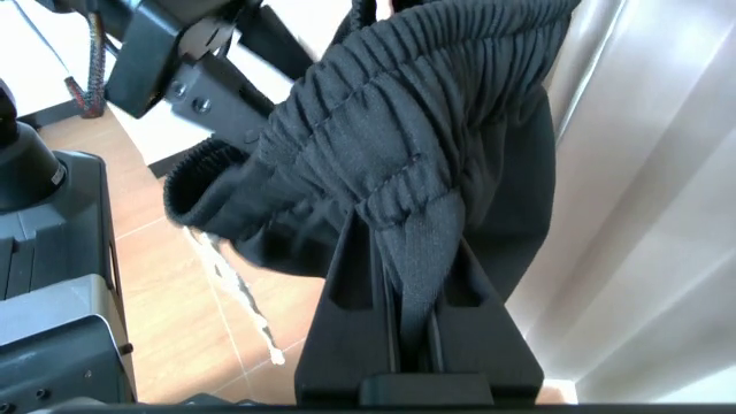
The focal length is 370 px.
<question>Between the spot at (289, 344) and the spot at (55, 292), which is at greater depth?</question>
<answer>the spot at (289, 344)</answer>
<question>Between the spot at (130, 303) and the spot at (84, 299), which is at greater depth?</question>
<answer>the spot at (130, 303)</answer>
<question>Estimate how far from the lens the spot at (191, 347) is. [cm]</question>
<answer>125cm</answer>
<question>Please compute the straight-line distance between the spot at (55, 292) and the spot at (84, 299). [cm]</question>
<answer>3cm</answer>
